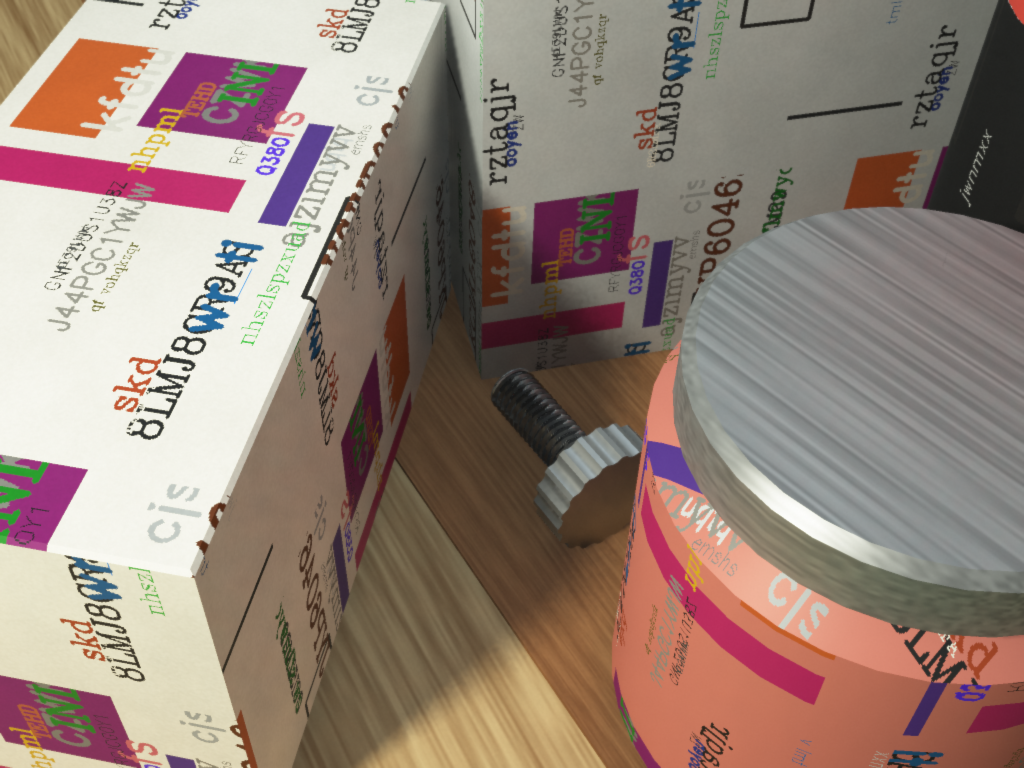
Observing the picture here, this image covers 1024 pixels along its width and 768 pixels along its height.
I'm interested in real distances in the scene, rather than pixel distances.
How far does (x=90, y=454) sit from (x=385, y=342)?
0.302ft

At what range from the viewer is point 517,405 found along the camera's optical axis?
286mm

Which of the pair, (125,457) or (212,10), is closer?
(125,457)

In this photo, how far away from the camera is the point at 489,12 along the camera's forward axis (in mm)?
239

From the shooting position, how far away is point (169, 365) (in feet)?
0.65

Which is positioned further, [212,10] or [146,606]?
[212,10]

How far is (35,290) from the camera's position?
0.684ft

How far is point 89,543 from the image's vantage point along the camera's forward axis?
174mm

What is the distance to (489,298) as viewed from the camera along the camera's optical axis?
0.968ft

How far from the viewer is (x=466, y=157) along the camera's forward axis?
0.28m

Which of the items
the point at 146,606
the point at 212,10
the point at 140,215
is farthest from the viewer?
the point at 212,10

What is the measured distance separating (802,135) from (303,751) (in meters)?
0.17

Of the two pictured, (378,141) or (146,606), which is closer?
(146,606)

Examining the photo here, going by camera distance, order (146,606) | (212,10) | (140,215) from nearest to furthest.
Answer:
1. (146,606)
2. (140,215)
3. (212,10)

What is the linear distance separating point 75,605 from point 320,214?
0.265 ft

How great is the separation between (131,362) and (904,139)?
186 mm

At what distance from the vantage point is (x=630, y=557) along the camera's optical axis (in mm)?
223

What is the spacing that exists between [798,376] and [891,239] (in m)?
0.04

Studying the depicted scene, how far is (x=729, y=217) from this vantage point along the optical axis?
294mm

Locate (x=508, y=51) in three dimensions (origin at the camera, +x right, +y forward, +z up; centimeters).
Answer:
(-0.1, 24.6, 6.6)

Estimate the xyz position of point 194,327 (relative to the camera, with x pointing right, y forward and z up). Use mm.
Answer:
(-52, 204, 9)

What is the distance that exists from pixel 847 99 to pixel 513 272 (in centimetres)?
8.5

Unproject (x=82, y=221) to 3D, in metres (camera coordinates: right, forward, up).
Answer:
(-0.077, 0.221, 0.029)
